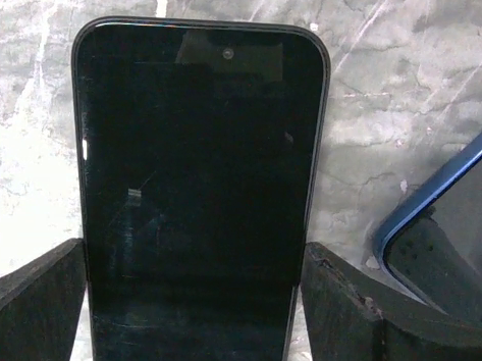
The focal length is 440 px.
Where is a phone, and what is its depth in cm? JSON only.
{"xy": [200, 93], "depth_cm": 12.7}
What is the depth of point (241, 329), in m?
0.16
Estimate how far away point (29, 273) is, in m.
0.11
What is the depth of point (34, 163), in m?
0.14
